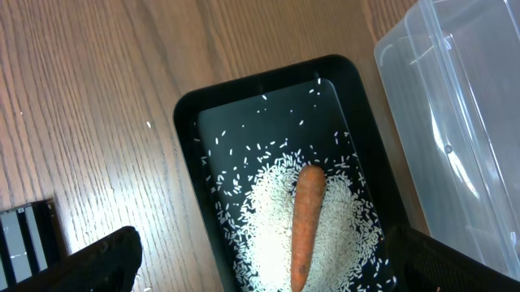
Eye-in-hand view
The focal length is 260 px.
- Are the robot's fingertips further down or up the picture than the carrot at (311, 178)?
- The robot's fingertips are further down in the picture.
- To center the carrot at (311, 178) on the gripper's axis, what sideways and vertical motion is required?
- Move the gripper 4.9 centimeters right and 7.1 centimeters down.
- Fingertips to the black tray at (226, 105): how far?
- I estimate 20.4 centimeters.
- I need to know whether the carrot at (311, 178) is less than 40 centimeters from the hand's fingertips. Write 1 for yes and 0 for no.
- 1
